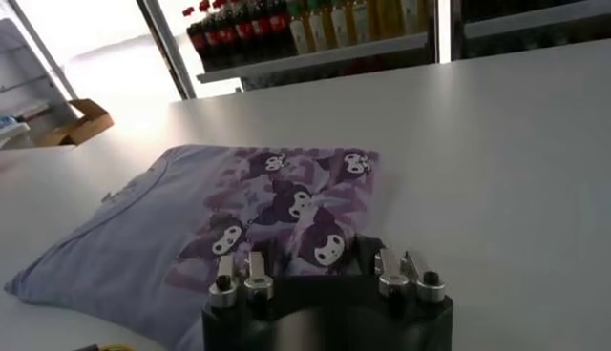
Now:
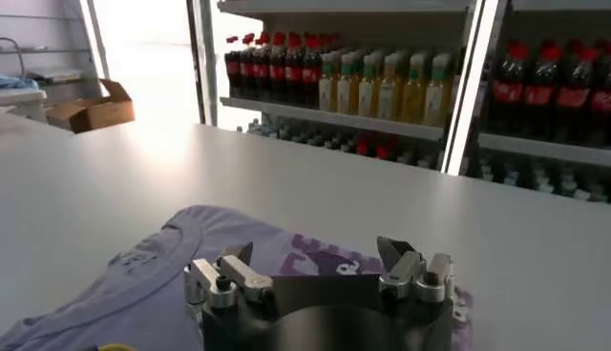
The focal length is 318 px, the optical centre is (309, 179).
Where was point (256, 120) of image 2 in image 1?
[238, 89]
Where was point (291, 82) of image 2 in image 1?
[262, 36]
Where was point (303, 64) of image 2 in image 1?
[268, 13]
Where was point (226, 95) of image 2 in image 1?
[202, 72]
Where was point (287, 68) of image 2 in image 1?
[254, 22]
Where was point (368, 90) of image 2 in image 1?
[342, 17]
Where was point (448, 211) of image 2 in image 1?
[463, 91]
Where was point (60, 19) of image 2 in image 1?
[4, 53]
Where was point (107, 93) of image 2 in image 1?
[81, 114]
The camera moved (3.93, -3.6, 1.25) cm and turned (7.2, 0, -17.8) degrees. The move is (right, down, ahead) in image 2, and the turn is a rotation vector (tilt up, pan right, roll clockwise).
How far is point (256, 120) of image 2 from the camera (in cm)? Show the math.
Same point in image 1: (238, 89)
Lens distortion: small
Corrected for the turn = (238, 89) rotated by (-7.2, 0, 17.8) degrees = (264, 114)
Parallax in x = 264 - 256 = 8 px, too small to triangulate
Depth by eye ≈ 151.4 cm
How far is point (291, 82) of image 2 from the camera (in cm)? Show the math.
Same point in image 1: (262, 36)
Lens distortion: small
Corrected for the turn = (262, 36) rotated by (-7.2, 0, 17.8) degrees = (302, 74)
Parallax in x = 302 - 291 = 11 px
Pixels from centre = 302 - 309 = -7 px
Depth = (focal length × move right - pixels from centre × move ahead) / parallax = (318 × 3.93 - (-7) × 1.25) / 11 = (1249.74 - (-8.75)) / 11 = 1258.49 / 11 = 114.4 cm
